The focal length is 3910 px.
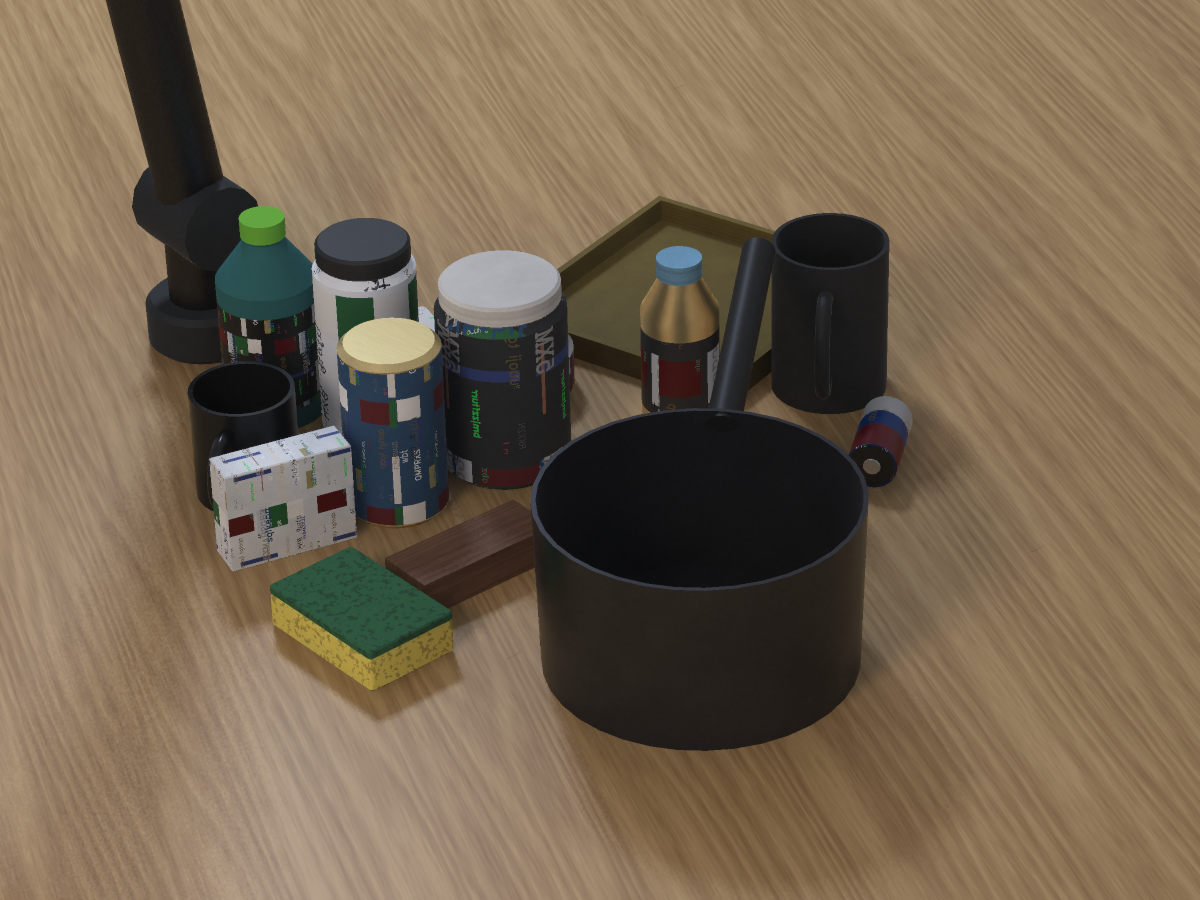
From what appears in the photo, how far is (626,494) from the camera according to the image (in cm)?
240.9

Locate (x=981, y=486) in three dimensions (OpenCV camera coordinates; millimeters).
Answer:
(246, 24, 2525)

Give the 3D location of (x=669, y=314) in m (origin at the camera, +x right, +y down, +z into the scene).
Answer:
(0.045, -0.088, 2.537)

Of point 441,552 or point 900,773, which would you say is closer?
point 900,773

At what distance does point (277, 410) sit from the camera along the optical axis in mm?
2482

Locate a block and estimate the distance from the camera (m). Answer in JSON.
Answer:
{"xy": [469, 555], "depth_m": 2.424}

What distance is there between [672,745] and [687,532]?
191 millimetres

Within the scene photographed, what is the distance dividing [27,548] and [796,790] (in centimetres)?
54.8

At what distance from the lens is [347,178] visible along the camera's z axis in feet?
9.528

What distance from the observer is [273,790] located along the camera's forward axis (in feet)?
7.427

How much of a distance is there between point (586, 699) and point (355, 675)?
14.7 cm

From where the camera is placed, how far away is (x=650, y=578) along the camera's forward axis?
2435mm

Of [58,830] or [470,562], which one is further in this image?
[470,562]

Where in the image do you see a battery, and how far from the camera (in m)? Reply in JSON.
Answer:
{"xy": [881, 439], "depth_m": 2.515}

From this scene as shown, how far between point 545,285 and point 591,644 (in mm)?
303

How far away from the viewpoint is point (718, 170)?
2.902 metres

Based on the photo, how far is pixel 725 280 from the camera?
275.5 centimetres

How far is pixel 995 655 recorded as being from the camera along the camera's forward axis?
7.753 feet

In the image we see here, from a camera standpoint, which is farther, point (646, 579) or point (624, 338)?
point (624, 338)
